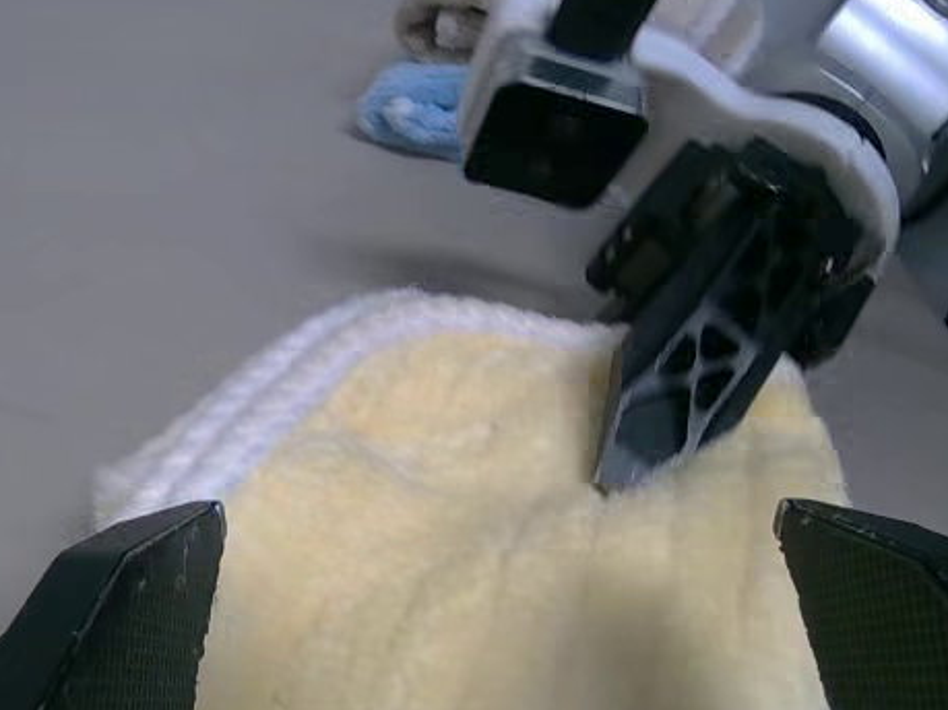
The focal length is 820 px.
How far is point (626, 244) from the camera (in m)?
0.204
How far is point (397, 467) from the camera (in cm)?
13.7
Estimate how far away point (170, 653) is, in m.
0.084
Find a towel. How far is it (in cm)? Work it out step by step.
Position in the image: (412, 104)
Opposite edges: (406, 151), (415, 65)
Apparent size = sqrt((415 - 406)^2 + (151 - 65)^2) = 86 px
True size: about 4.0 cm
Distance = focal length * true size / apparent size = 820 * 4.0 / 86 = 38.1 cm
